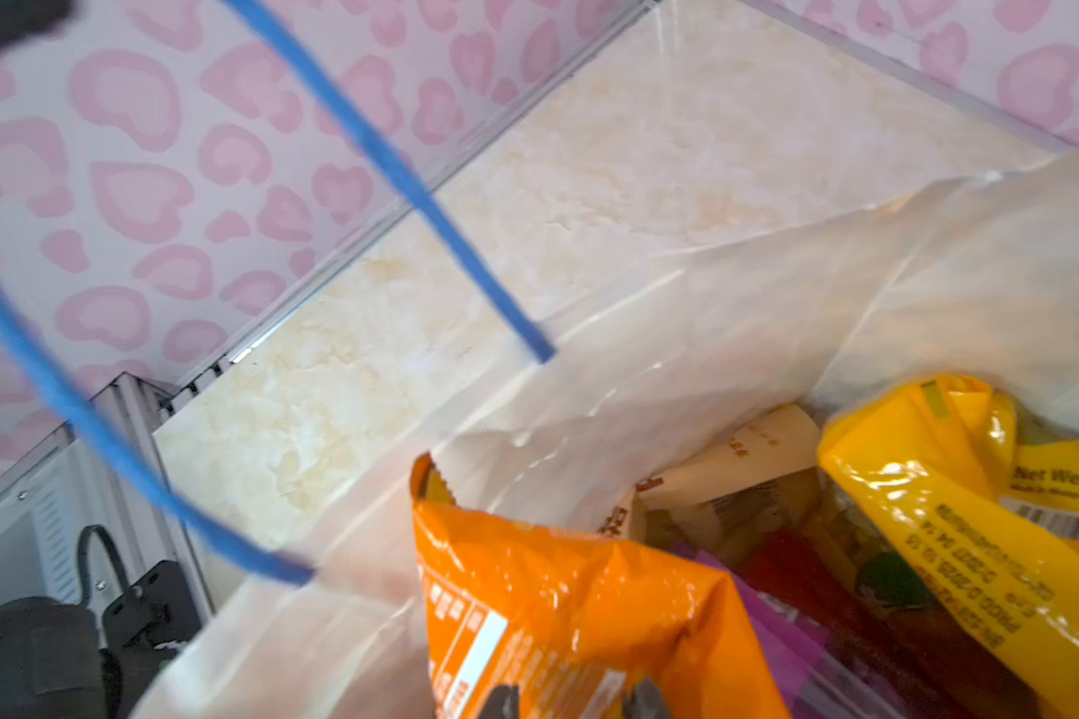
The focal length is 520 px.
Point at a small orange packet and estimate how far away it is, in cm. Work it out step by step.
Location: (556, 612)
Edge pixels: (433, 687), (762, 654)
Size in the image = sqrt((762 - 433)^2 + (687 - 654)^2) = 331 px
Physical size ≈ 6.9 cm
Distance = focal length * physical size / size in the image = 520 * 6.9 / 331 = 10.8 cm
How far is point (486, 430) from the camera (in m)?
0.129
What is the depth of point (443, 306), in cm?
47.7
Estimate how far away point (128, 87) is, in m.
0.410
